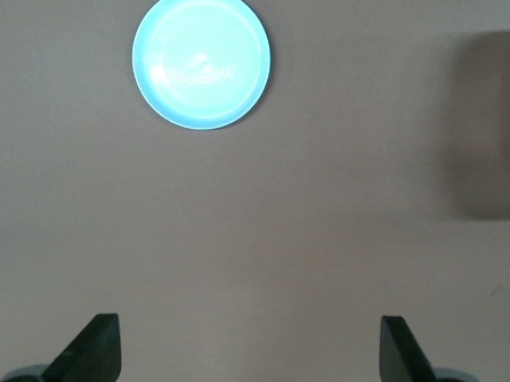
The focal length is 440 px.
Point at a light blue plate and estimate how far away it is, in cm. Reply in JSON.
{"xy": [201, 54], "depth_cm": 59.4}
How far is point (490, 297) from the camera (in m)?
0.64
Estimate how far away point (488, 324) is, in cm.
64.1
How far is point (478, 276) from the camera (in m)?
0.63
